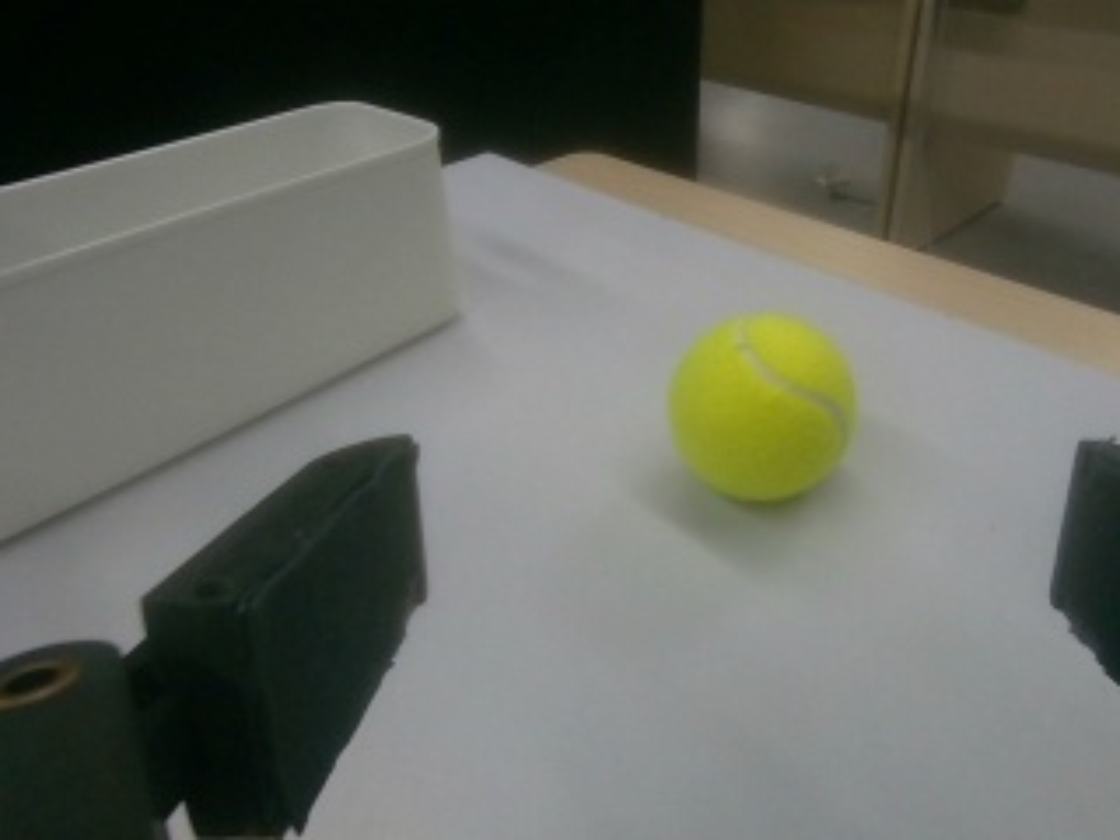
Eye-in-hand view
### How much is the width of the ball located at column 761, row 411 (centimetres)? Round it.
Approximately 6 centimetres.

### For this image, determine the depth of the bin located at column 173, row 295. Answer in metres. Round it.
Approximately 0.29 metres.

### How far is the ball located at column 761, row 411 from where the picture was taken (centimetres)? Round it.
Approximately 25 centimetres.

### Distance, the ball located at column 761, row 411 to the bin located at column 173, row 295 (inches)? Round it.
Approximately 9 inches.

